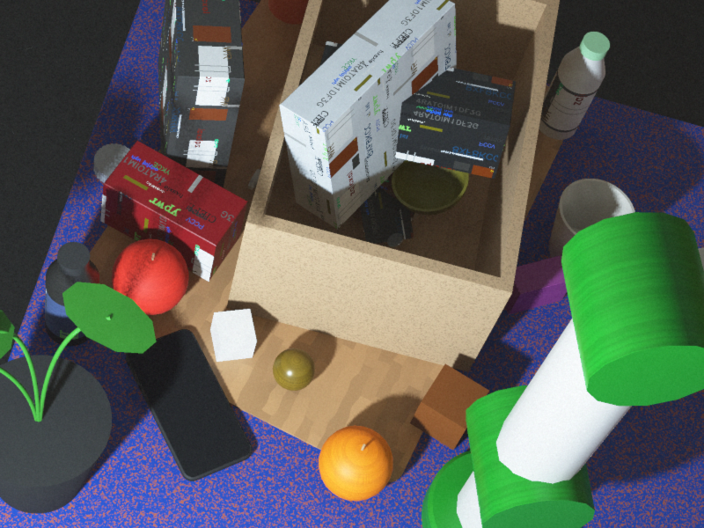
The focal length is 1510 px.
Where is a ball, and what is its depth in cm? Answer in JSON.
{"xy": [293, 369], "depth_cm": 149.6}
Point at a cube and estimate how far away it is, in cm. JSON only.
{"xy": [233, 334], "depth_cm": 150.7}
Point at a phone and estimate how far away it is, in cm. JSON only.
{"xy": [189, 406], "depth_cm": 149.1}
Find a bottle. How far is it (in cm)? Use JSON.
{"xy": [574, 87], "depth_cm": 167.2}
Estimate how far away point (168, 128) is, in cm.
154.7
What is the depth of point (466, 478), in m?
1.479
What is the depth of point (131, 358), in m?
1.505
